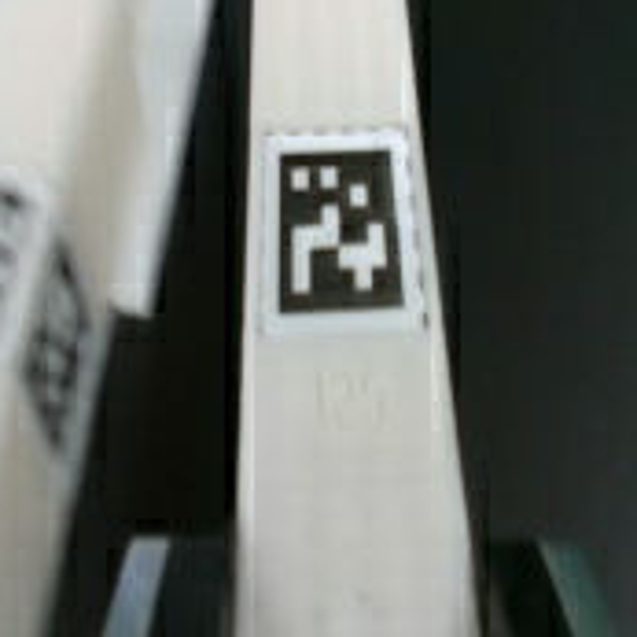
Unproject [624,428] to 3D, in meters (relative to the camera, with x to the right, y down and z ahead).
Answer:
(0.087, 0.018, 0.168)

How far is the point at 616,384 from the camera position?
0.568 feet

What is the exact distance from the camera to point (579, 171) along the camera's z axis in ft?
0.669

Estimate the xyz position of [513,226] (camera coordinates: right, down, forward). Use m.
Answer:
(0.064, -0.017, 0.191)

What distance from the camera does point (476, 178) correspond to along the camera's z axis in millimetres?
199

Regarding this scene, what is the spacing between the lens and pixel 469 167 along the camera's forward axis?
0.201 meters

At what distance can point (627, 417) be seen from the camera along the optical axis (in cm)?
16.9

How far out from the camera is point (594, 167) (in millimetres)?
205

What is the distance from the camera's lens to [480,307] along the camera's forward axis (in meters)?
0.180

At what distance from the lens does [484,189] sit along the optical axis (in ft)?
0.646

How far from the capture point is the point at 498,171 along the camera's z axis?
201mm
